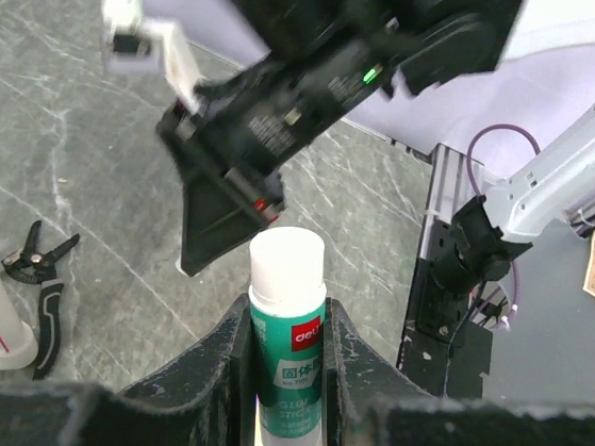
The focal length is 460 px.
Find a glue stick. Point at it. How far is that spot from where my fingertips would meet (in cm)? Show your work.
Where the fingertips would meet: pixel (295, 306), depth ≈ 14.9 cm
Glue stick: pixel (287, 292), depth ≈ 10.6 cm
Ahead = object depth - fingertip depth = 10.6 - 14.9 = -4.3 cm
Right of the fingertips ≈ 0.0 cm
Down from the fingertips ≈ -0.8 cm
Total distance = √(ahead² + right² + down²) = √((-4.3)² + 0.0² + (-0.8)²) = 4.4 cm
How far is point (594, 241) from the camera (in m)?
0.818
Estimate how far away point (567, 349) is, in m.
0.663
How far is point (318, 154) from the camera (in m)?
0.707
